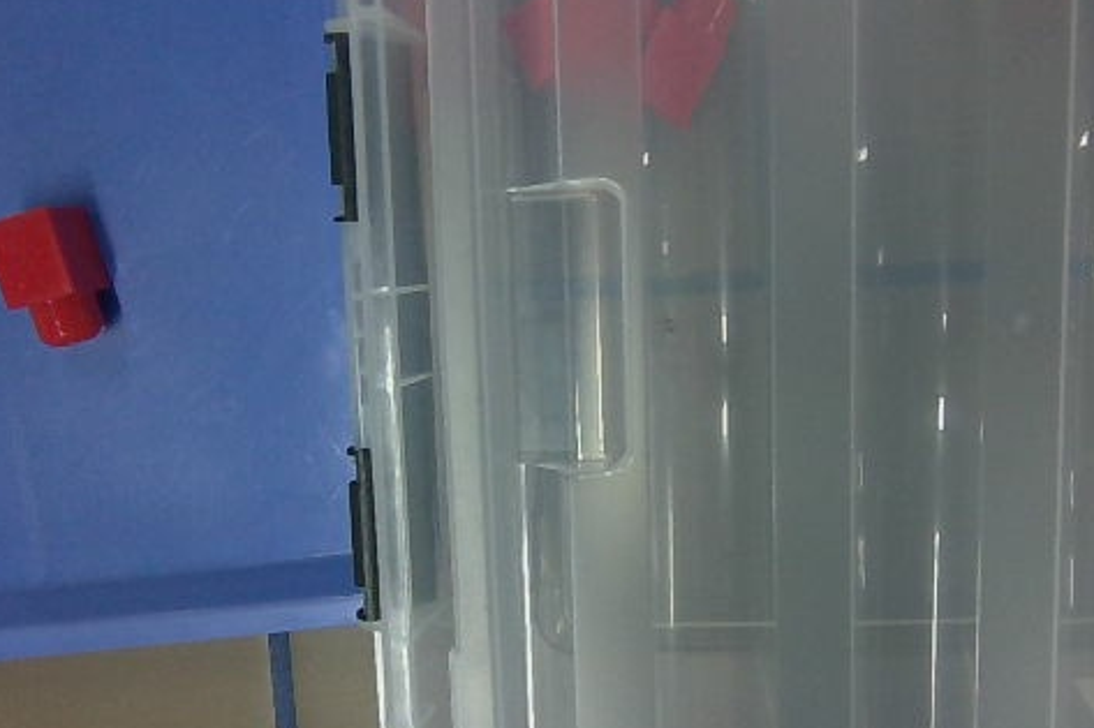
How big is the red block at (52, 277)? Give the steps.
Physical size: about 5.8 cm
Edges: (30, 211), (74, 343)
Size in pixels = sqrt((74 - 30)^2 + (343 - 211)^2) = 139 px
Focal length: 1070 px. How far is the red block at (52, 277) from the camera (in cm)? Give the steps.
Distance = focal length * physical size / size in pixels = 1070 * 5.8 / 139 = 44.6 cm
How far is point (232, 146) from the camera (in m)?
0.47
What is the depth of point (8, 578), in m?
0.50
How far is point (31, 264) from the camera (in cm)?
45.1
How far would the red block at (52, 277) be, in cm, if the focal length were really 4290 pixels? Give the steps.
Distance = focal length * physical size / size in pixels = 4290 * 5.8 / 139 = 179.0 cm
